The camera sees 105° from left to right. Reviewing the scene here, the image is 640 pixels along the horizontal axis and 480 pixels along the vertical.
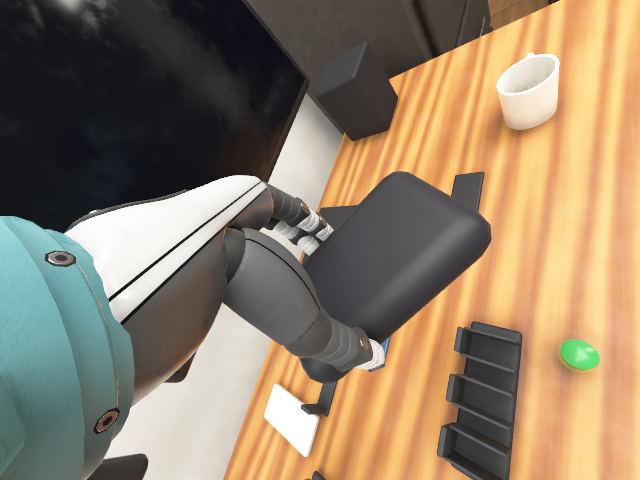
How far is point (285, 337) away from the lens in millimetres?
93

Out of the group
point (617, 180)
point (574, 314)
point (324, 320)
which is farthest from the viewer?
point (617, 180)

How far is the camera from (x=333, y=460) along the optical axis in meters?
0.425

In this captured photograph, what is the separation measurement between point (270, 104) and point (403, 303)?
1.476 feet

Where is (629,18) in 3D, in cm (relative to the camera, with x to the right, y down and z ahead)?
(50.8, -36.4, 40.6)

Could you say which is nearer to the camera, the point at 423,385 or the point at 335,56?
the point at 423,385

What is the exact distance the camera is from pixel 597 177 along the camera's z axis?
35.1 centimetres

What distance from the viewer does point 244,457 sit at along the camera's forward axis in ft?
1.793

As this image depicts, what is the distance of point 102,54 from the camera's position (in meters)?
0.293

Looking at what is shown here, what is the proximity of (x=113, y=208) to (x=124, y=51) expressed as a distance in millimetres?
378

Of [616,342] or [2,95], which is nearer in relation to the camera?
[2,95]

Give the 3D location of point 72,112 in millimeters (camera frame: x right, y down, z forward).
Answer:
(-277, -143, 277)

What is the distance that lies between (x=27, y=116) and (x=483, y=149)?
0.658 meters

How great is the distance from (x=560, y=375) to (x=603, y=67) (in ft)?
1.596

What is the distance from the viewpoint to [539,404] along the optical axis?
300 mm

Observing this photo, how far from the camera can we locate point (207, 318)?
0.227 feet

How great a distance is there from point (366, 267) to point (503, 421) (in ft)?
0.997

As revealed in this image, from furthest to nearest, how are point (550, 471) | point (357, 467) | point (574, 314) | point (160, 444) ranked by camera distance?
1. point (160, 444)
2. point (357, 467)
3. point (574, 314)
4. point (550, 471)

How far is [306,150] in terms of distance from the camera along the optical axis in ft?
3.745

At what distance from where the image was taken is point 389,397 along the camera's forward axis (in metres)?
0.408

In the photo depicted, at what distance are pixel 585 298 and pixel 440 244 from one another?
0.328 meters

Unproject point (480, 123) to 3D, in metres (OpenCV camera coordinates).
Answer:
(0.327, -0.238, 0.504)

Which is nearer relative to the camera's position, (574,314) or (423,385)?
(574,314)
